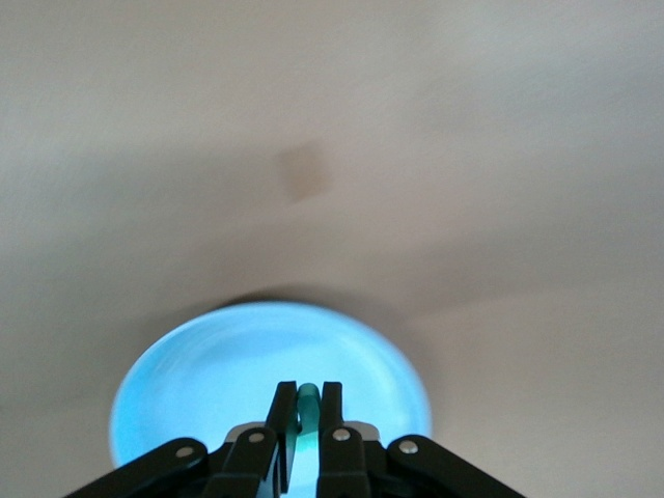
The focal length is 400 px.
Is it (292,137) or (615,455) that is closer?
(292,137)

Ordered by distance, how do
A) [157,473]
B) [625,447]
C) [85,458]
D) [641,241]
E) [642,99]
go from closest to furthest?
[157,473]
[642,99]
[641,241]
[85,458]
[625,447]

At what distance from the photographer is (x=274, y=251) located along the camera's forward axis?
241mm

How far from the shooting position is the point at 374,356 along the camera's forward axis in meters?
0.253

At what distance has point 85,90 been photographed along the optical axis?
208 mm

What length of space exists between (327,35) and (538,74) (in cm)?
11.8

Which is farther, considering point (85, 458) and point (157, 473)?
point (85, 458)

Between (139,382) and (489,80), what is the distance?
268mm

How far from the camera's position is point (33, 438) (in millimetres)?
271

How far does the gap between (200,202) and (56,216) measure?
8.2 cm

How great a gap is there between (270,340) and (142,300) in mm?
82

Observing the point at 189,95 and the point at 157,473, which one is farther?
the point at 189,95

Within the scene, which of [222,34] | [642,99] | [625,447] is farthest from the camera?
[625,447]

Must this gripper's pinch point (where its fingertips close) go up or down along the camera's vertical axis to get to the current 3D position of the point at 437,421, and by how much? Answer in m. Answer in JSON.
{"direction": "down", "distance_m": 0.059}

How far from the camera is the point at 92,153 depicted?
0.715 feet

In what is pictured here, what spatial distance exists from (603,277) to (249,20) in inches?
10.34

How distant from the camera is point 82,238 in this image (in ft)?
0.762

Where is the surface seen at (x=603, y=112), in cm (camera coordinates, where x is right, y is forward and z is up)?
(15.3, 22.7, 8.1)

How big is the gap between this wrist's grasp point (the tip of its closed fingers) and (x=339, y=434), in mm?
50

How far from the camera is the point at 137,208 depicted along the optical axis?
229mm

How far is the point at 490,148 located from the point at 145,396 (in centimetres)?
25.8

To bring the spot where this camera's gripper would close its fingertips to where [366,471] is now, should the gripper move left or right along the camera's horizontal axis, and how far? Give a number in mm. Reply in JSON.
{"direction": "right", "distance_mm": 18}

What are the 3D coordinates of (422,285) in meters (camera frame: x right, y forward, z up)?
(0.055, 0.254, -0.020)

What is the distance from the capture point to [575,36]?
0.215 meters

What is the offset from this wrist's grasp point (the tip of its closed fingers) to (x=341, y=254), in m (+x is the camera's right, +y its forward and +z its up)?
(0.014, 0.080, 0.062)

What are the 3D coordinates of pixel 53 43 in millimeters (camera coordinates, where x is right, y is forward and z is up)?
(-142, 201, 106)

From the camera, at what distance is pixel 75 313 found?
246 millimetres
